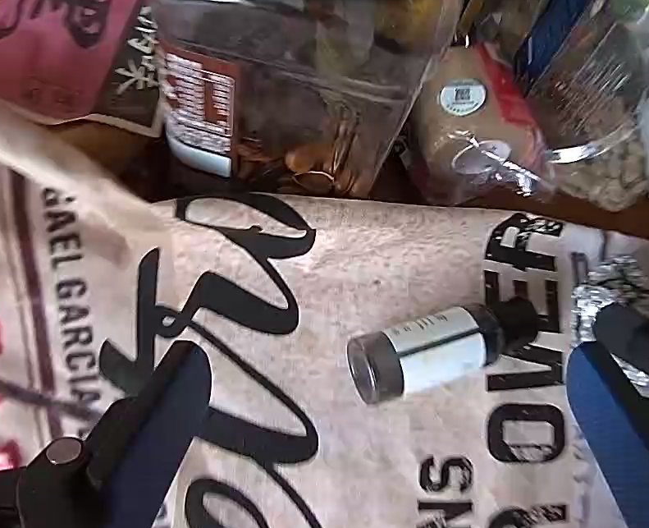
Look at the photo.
A straight line from the printed cloth at x=304, y=465 to pixel x=155, y=236 would be 10.1 cm long.
Relative to the camera, the printed cloth at x=304, y=465 sits at a depth of 17.9 cm.
The camera's distance to pixel x=331, y=456 comes out to 18.1 cm.
Seen from the camera, pixel x=591, y=176 lies at a depth of 24.0 cm.
The direct distance between pixel x=318, y=140 and pixel x=595, y=256 works out to 16.2 cm.
Seen from the camera, pixel x=155, y=236 lies at a depth of 18.2 cm.
The range from the camera to pixel x=107, y=143 is 17.3 cm.
Between pixel x=595, y=256 and pixel x=576, y=521, the one closer to the camera is pixel x=576, y=521.
